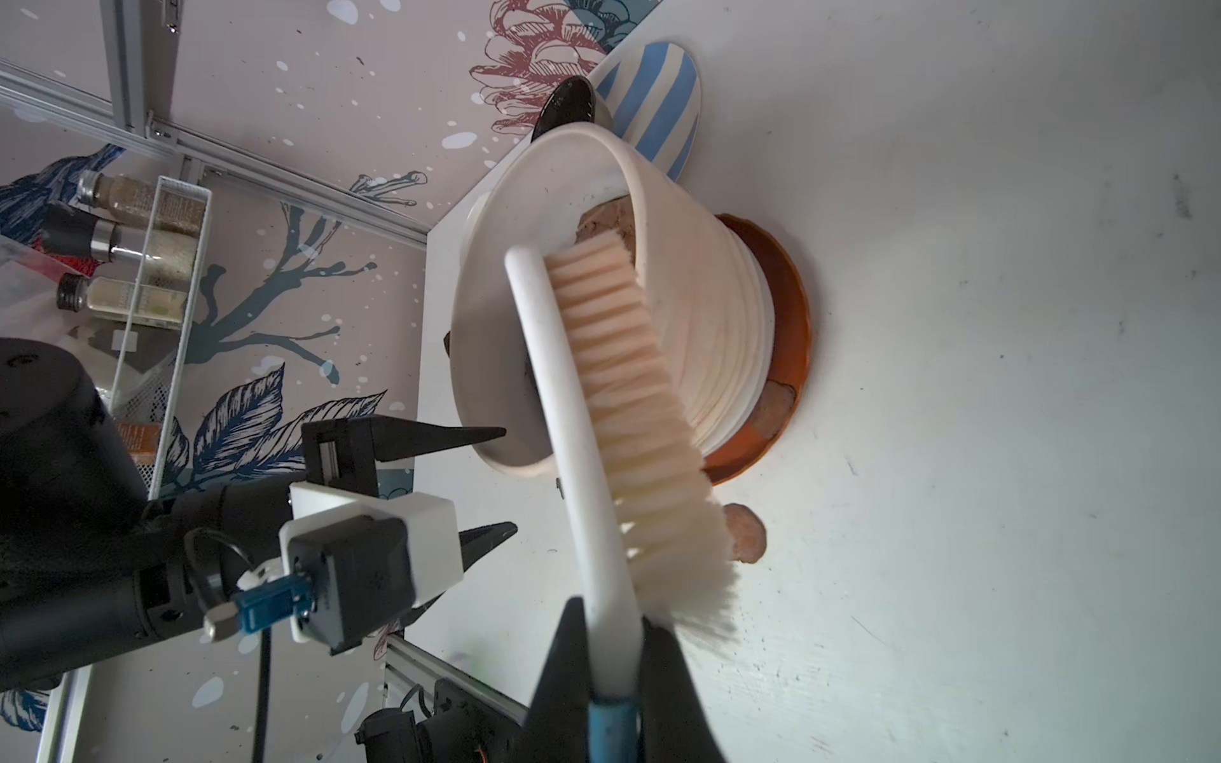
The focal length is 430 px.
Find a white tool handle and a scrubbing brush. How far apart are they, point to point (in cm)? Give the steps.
White tool handle: pixel (612, 613), depth ≈ 7.6 cm
Scrubbing brush: pixel (655, 568), depth ≈ 8.5 cm
Offset in the image plane ≈ 0.9 cm
Depth offset = 8.5 − 7.6 = 0.9 cm
Straight-line distance = √(offset in the image plane² + depth offset²) = √(0.9² + 0.9²) = 1.3 cm
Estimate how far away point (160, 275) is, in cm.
56.1
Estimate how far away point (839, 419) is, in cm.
29.3
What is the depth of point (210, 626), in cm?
14.3
